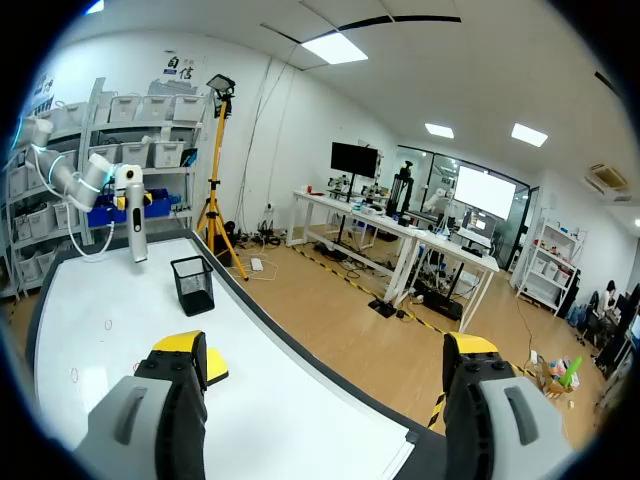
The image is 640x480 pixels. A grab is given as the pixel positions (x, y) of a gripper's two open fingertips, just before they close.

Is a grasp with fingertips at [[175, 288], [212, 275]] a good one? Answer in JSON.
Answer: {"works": true}

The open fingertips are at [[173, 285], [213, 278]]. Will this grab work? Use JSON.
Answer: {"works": true}

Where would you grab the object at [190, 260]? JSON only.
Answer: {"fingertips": [[173, 285], [213, 277]]}

